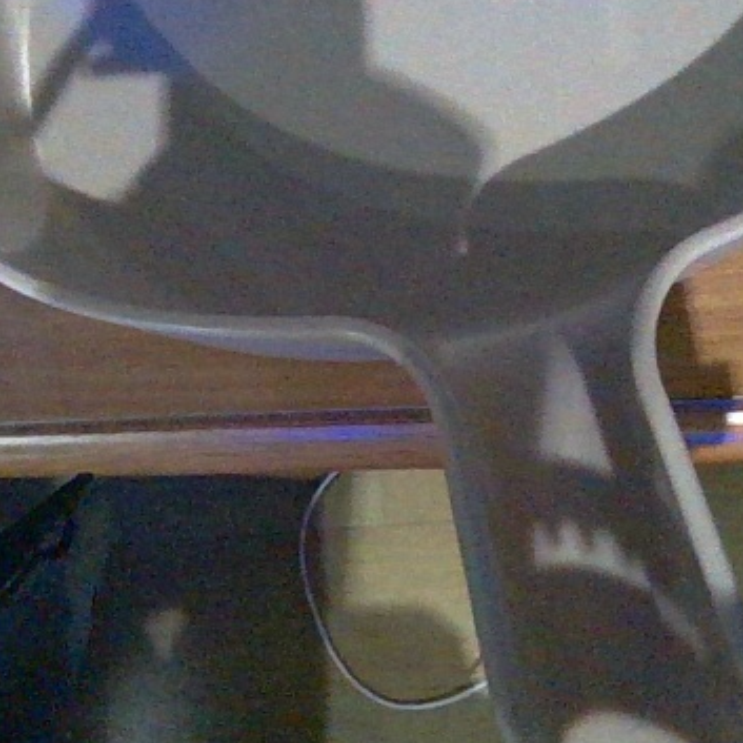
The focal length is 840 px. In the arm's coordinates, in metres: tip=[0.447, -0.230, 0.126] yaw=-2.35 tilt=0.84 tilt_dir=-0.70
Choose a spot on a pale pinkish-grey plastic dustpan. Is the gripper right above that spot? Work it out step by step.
Pale pinkish-grey plastic dustpan: pixel (327, 9)
Spot straight below the gripper: (439, 515)
Offset right in the picture ≈ -0.025 m
Offset up in the picture ≈ 0.128 m
Picture right, in the arm's axes = (cos(yaw), sin(yaw)) = (cos(-2.35), sin(-2.35)) = (-0.703, -0.711)
Picture up, in the arm's axes = (-sin(yaw), cos(yaw)) = (0.711, -0.703)
Move = offset right × picture right + offset up × picture up = -0.025 × (-0.703, -0.711) + 0.128 × (0.711, -0.703) = (0.109, -0.072) m
New position = tip + move = (0.447, -0.230) + (0.109, -0.072) = (0.556, -0.302) m
Length of the move = √(0.109² + (-0.072)²) = 0.131 m
Lined up (within 0.02 m)? 0.131 ≥ 0.02, so no
